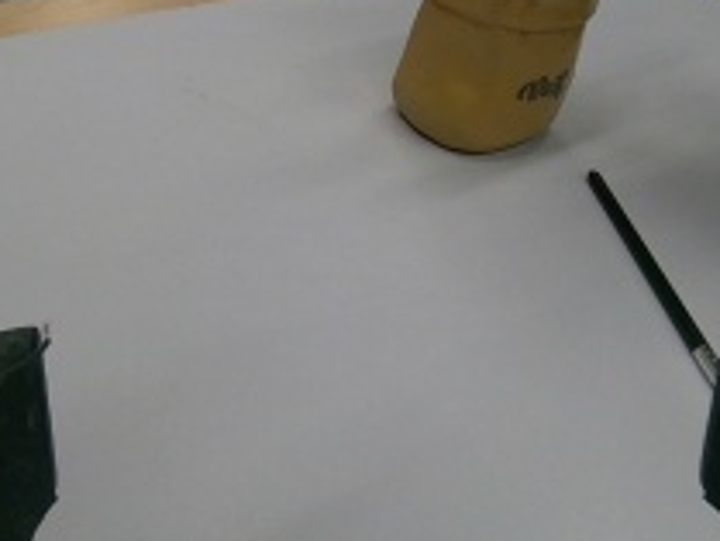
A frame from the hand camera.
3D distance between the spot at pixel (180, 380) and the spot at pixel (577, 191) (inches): 8.2
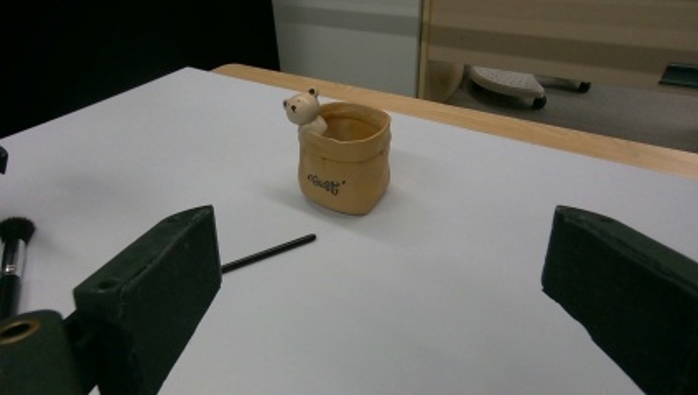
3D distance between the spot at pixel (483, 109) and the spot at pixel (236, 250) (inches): 69.1
